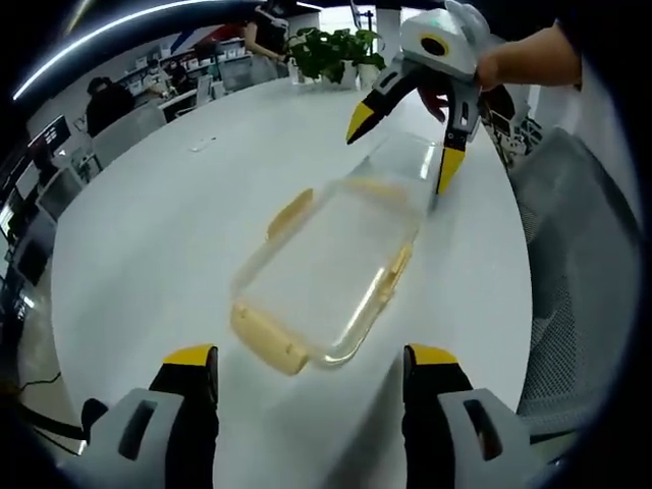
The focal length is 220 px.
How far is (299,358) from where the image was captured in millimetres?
126

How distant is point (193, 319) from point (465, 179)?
37.2 cm

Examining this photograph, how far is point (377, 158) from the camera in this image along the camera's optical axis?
0.933 ft

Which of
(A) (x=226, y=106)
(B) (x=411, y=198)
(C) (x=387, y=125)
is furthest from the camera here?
(A) (x=226, y=106)

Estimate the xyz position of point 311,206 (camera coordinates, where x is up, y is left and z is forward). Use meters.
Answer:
(0.043, 0.011, 0.222)

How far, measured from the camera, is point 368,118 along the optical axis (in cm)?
20.1

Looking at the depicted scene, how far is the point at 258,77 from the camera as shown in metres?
1.19

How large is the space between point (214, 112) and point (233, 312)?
0.76 metres

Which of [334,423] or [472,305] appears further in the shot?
[472,305]

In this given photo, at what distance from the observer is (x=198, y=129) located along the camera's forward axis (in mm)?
472

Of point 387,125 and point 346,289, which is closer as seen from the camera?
point 346,289

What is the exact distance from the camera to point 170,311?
6.02 inches

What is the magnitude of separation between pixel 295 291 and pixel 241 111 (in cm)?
61.7

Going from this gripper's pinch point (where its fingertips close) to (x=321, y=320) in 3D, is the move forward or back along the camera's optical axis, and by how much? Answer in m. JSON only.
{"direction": "forward", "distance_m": 0.024}

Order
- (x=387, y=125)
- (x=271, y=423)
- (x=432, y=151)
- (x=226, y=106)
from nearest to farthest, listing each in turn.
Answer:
(x=271, y=423), (x=432, y=151), (x=387, y=125), (x=226, y=106)

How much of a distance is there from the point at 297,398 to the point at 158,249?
0.22 meters

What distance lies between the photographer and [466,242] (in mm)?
184

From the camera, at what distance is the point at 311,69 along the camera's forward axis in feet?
2.10

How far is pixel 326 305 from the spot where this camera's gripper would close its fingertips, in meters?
0.03

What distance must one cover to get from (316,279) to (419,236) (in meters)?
0.11

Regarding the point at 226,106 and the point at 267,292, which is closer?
the point at 267,292

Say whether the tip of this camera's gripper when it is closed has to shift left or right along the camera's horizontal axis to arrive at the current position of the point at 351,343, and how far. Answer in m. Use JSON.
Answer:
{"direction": "right", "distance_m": 0.023}

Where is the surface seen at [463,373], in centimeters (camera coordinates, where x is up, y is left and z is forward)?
(-5.8, -6.5, 7.0)

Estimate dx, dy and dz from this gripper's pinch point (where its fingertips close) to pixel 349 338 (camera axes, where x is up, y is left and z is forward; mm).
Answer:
(-12, -22, 14)

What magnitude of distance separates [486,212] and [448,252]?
0.11m

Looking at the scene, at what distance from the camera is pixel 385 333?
139 millimetres

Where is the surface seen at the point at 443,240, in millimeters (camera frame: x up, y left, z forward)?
(6, -119, 187)
